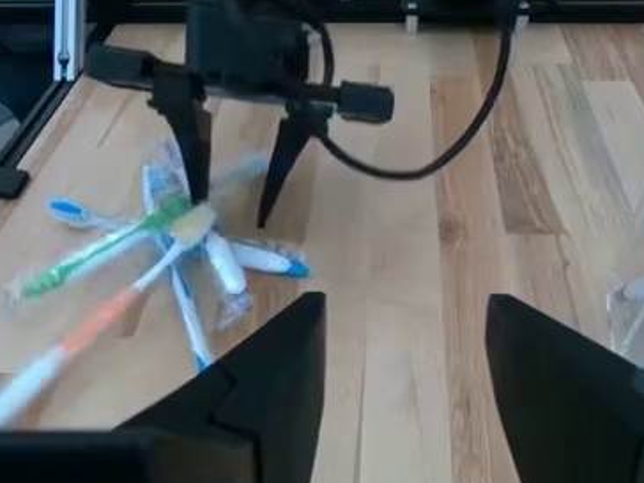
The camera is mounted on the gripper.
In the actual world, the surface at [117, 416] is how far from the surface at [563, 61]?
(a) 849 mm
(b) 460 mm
(b)
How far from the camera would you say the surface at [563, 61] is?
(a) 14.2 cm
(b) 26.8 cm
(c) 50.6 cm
(c)
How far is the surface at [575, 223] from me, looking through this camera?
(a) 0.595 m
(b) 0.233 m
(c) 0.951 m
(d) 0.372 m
(d)
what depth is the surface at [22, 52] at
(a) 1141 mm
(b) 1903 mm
(a)
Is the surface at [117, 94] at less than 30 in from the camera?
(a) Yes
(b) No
(a)
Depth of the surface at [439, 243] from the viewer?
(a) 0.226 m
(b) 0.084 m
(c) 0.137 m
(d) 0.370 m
(d)
